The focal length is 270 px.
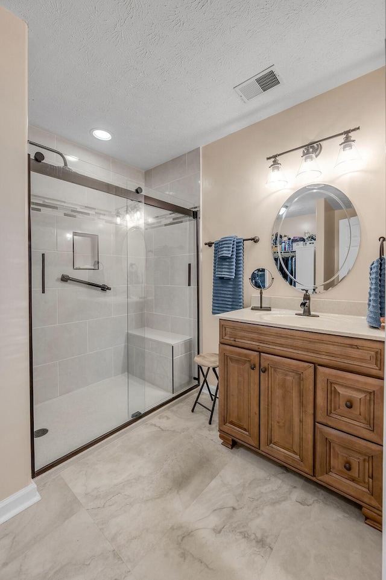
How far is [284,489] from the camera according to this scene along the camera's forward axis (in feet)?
4.88

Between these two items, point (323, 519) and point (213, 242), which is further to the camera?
point (213, 242)

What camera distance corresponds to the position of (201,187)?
2629 mm

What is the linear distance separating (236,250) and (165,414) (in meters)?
1.47

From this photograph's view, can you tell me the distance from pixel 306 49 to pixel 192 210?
1.44m

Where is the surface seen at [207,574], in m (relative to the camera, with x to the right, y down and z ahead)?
(0.06, 1.14, 1.09)

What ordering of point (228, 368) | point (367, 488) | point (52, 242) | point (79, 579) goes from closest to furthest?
point (79, 579), point (367, 488), point (228, 368), point (52, 242)

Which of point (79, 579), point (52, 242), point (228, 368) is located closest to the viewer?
point (79, 579)

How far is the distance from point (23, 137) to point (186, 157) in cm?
170

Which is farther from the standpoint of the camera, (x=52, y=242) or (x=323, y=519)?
(x=52, y=242)

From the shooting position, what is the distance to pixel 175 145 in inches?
102

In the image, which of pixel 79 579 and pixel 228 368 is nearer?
pixel 79 579

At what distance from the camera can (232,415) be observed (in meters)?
1.77

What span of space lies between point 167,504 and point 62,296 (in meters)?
1.73

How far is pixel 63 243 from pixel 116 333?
3.17ft

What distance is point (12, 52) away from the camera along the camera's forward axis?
1321mm

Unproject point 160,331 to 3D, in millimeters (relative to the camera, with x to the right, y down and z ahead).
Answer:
(-320, 416, 2707)

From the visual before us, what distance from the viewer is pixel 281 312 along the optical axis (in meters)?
1.95

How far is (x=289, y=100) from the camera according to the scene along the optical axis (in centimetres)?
193

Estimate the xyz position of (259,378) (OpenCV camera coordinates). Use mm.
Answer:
(398, 528, 1630)

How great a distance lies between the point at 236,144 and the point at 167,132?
0.60 meters

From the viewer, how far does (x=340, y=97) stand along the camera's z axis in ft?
5.82

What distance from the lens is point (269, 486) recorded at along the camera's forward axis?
59.4 inches
